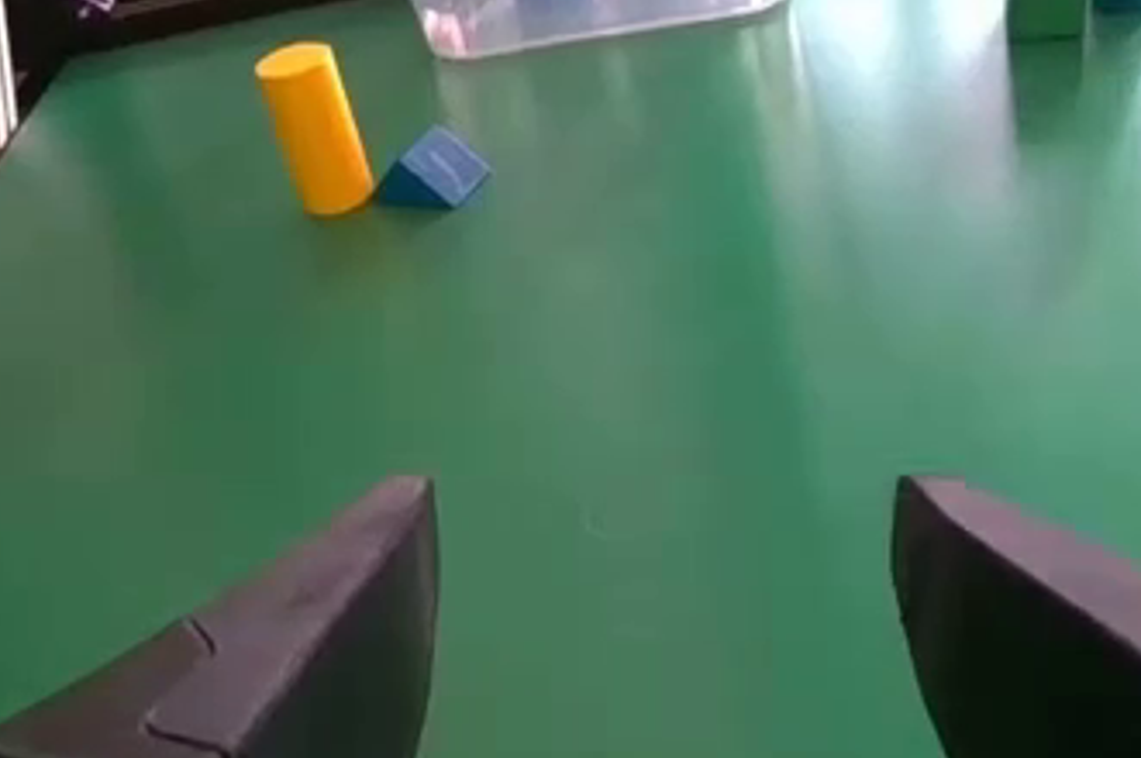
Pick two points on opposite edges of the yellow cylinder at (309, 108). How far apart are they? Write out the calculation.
Actual size ≈ 6.8 cm
Edge pixels: (288, 46), (346, 212)
Size in pixels = √((346 - 288)² + (212 - 46)²) = 176 px
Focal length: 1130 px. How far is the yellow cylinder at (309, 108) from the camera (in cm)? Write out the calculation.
Depth = focal length · actual size / size in pixels = 1130 · 6.8 / 176 = 43.7 cm
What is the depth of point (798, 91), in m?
0.478
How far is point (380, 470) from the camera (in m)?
0.329
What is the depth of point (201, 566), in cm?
30.8
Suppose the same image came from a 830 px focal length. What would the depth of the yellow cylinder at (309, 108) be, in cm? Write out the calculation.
Depth = focal length · actual size / size in pixels = 830 · 6.8 / 176 = 32.1 cm
